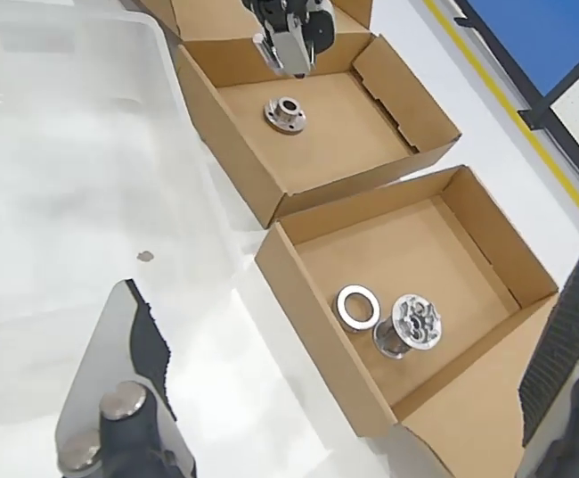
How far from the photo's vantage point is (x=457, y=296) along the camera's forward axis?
0.498 meters

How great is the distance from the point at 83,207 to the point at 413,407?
0.333 m

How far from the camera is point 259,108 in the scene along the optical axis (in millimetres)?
574

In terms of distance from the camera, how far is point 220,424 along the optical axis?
362 millimetres

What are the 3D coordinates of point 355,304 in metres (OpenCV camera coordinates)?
(0.068, 0.071, 0.452)

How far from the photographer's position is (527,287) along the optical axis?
51.4 centimetres

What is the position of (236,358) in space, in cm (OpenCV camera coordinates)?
(-4.5, 10.5, 39.3)

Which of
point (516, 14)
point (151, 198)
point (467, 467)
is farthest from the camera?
point (516, 14)

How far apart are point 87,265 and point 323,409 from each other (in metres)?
0.234

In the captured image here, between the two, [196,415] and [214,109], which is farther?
[214,109]

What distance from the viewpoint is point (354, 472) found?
0.369m

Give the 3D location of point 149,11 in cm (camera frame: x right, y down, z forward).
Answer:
(-17.8, -28.6, 57.5)

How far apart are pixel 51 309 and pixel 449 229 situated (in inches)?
17.43

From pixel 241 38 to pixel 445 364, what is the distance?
0.449m

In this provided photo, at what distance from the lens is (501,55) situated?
5.344 ft

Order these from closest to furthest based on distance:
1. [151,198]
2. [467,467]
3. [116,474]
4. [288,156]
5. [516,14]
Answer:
[116,474] < [467,467] < [151,198] < [288,156] < [516,14]

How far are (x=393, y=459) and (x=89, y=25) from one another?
52.9 centimetres

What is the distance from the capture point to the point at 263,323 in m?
0.418

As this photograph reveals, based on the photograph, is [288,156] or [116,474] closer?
[116,474]

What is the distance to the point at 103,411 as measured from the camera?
0.281 feet

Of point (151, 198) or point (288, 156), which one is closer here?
point (151, 198)

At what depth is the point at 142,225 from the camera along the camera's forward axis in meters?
0.423

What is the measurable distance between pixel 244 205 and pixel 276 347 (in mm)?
161
